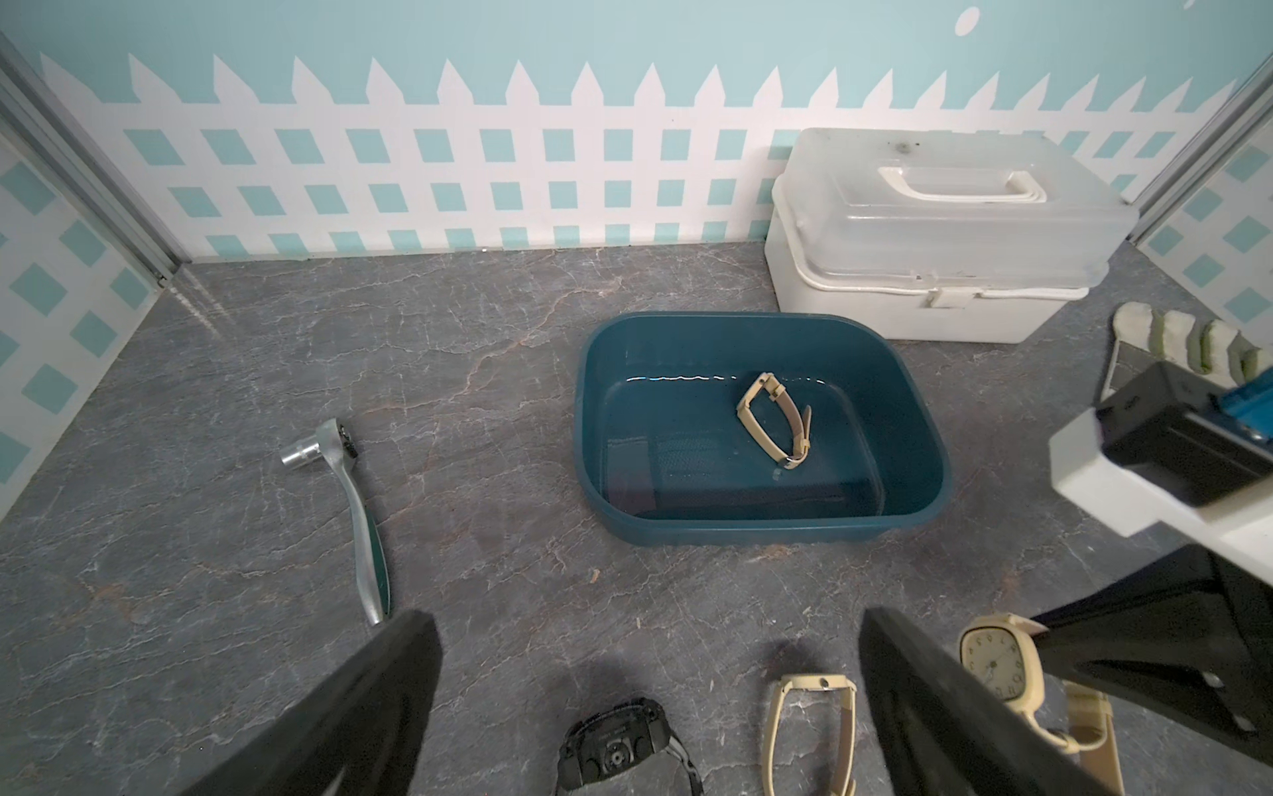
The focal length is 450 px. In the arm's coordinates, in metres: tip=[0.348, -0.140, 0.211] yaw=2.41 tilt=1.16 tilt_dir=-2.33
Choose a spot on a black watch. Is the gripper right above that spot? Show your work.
Black watch: pixel (614, 745)
Going straight down, the gripper lands at: (624, 717)
Offset right in the image ≈ -0.005 m
Offset up in the image ≈ -0.011 m
Image right, in the arm's axes = (cos(yaw), sin(yaw)) = (cos(2.41), sin(2.41)) = (-0.744, 0.668)
Image up, in the arm's axes = (-sin(yaw), cos(yaw)) = (-0.668, -0.744)
Move = offset right · image right + offset up · image up = -0.005 · (-0.744, 0.668) + (-0.011) · (-0.668, -0.744) = (0.011, 0.005) m
Goal = tip + move = (0.348, -0.140) + (0.011, 0.005) = (0.359, -0.135) m
Distance to move = √(0.011² + 0.005²) = 0.012 m
Lined up (within 0.02 m)? 0.012 < 0.02, so yes
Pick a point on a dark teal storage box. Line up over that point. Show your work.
Dark teal storage box: pixel (689, 534)
Going straight down, the gripper lands at: (624, 717)
Offset right in the image ≈ 0.037 m
Offset up in the image ≈ 0.083 m
Image right, in the arm's axes = (cos(yaw), sin(yaw)) = (cos(2.41), sin(2.41)) = (-0.744, 0.668)
Image up, in the arm's axes = (-sin(yaw), cos(yaw)) = (-0.668, -0.744)
Move = offset right · image right + offset up · image up = 0.037 · (-0.744, 0.668) + 0.083 · (-0.668, -0.744) = (-0.083, -0.037) m
Goal = tip + move = (0.348, -0.140) + (-0.083, -0.037) = (0.265, -0.177) m
Distance to move = √((-0.083)² + (-0.037)²) = 0.091 m
Lined up to begin with (within 0.02 m)? 0.091 ≥ 0.02, so no
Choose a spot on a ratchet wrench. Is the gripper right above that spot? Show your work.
Ratchet wrench: pixel (365, 542)
Going straight down, the gripper lands at: (624, 717)
Offset right in the image ≈ -0.167 m
Offset up in the image ≈ 0.087 m
Image right, in the arm's axes = (cos(yaw), sin(yaw)) = (cos(2.41), sin(2.41)) = (-0.744, 0.668)
Image up, in the arm's axes = (-sin(yaw), cos(yaw)) = (-0.668, -0.744)
Move = offset right · image right + offset up · image up = -0.167 · (-0.744, 0.668) + 0.087 · (-0.668, -0.744) = (0.066, -0.176) m
Goal = tip + move = (0.348, -0.140) + (0.066, -0.176) = (0.414, -0.316) m
Distance to move = √(0.066² + (-0.176)²) = 0.188 m
Lined up (within 0.02 m)? 0.188 ≥ 0.02, so no
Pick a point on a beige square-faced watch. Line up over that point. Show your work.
Beige square-faced watch: pixel (990, 655)
Going straight down, the gripper lands at: (624, 717)
Offset right in the image ≈ 0.170 m
Offset up in the image ≈ 0.019 m
Image right, in the arm's axes = (cos(yaw), sin(yaw)) = (cos(2.41), sin(2.41)) = (-0.744, 0.668)
Image up, in the arm's axes = (-sin(yaw), cos(yaw)) = (-0.668, -0.744)
Move = offset right · image right + offset up · image up = 0.170 · (-0.744, 0.668) + 0.019 · (-0.668, -0.744) = (-0.139, 0.099) m
Goal = tip + move = (0.348, -0.140) + (-0.139, 0.099) = (0.209, -0.041) m
Distance to move = √((-0.139)² + 0.099²) = 0.171 m
Lined up to begin with (within 0.02 m)? 0.171 ≥ 0.02, so no
